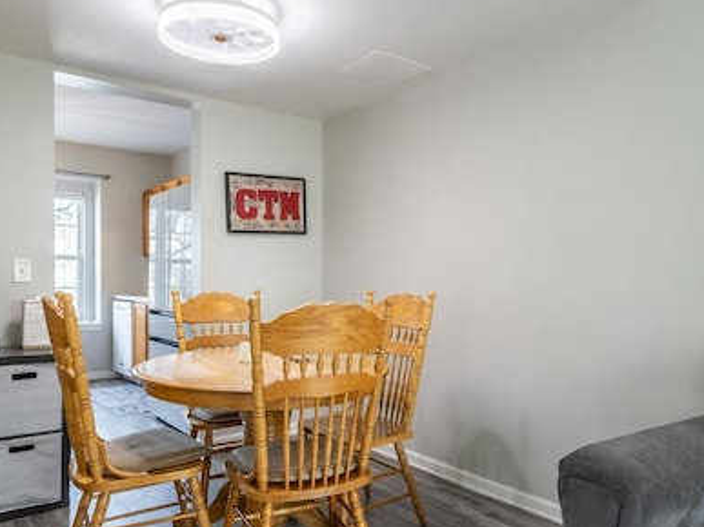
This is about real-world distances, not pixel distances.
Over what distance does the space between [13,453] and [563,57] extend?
122 inches

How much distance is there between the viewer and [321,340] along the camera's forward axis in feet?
5.64

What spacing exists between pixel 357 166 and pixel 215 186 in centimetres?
94

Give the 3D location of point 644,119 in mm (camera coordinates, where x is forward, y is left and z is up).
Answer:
(2347, -1188, 581)

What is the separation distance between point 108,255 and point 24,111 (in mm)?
3292

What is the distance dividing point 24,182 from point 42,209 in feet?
0.52

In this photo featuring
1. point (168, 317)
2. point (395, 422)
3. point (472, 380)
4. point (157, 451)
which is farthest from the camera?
point (168, 317)

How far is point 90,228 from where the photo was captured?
6253mm

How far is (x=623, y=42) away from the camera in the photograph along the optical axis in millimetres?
2436

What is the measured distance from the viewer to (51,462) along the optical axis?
2.77 meters

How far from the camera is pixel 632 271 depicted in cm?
236

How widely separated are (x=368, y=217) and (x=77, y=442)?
7.74 ft

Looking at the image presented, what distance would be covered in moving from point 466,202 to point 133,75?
6.53ft

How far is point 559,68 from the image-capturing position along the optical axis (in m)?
2.68

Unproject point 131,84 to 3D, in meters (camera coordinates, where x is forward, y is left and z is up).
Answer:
(3.47, 1.27, 1.02)

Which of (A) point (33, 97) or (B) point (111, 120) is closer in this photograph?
(A) point (33, 97)

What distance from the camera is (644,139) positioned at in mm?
2341

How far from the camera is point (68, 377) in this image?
1.84 metres

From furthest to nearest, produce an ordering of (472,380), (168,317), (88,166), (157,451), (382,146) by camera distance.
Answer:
(88,166) > (168,317) > (382,146) > (472,380) > (157,451)

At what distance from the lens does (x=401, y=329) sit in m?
2.77

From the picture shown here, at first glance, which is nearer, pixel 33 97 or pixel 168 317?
pixel 33 97

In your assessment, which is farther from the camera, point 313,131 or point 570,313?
point 313,131

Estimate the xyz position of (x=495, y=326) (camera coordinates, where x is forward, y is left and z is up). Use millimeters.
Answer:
(2928, -738, -325)
